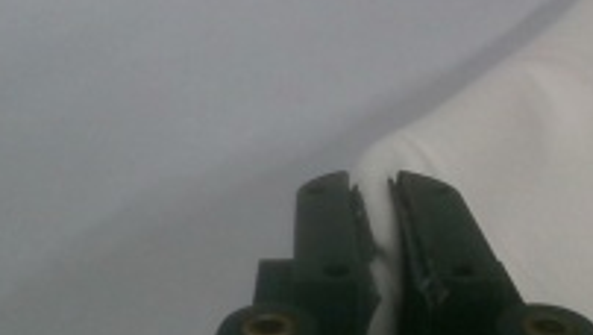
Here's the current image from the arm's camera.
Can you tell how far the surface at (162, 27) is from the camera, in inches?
7.6
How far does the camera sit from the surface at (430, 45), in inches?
8.7
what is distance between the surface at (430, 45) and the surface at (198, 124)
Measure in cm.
9.1
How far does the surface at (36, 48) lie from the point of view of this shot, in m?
0.176
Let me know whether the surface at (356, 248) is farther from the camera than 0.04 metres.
yes
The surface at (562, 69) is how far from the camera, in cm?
22.3
